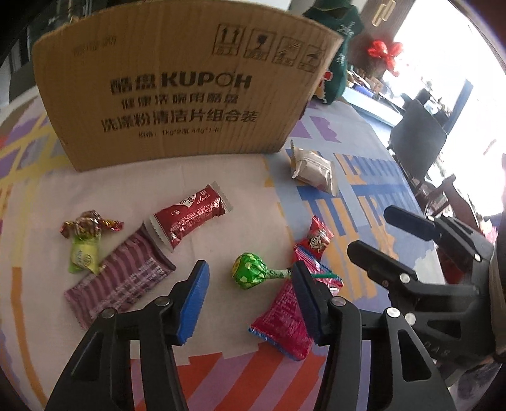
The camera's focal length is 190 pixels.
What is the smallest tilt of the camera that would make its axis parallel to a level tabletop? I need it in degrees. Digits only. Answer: 56
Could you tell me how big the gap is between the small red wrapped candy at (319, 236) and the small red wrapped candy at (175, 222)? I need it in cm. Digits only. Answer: 6.3
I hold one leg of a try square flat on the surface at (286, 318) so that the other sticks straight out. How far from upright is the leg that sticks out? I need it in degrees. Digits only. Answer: 5
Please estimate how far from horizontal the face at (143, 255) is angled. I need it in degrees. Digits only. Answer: 6
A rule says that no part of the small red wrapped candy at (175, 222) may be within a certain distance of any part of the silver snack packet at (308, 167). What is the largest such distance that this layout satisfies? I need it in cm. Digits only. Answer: 7.2
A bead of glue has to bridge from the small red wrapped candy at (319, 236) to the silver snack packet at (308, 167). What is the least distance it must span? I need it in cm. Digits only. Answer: 3.5
